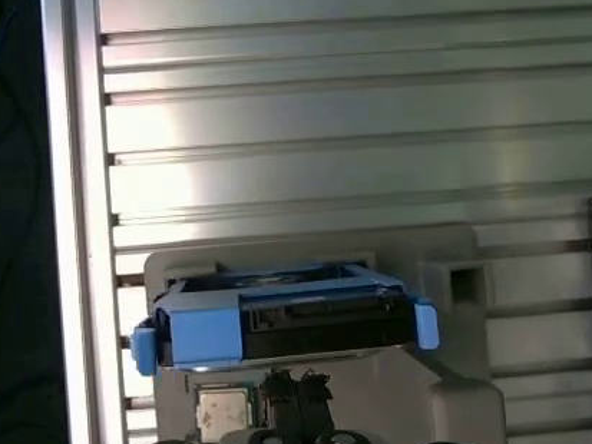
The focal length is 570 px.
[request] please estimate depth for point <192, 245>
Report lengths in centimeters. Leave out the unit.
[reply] 36.6
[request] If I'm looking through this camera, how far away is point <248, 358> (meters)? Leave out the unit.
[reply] 0.217
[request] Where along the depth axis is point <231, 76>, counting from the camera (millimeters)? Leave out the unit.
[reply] 367
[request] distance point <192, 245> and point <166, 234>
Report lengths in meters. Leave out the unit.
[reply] 0.018
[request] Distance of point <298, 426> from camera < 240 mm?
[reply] Yes
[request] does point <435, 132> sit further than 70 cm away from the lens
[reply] No
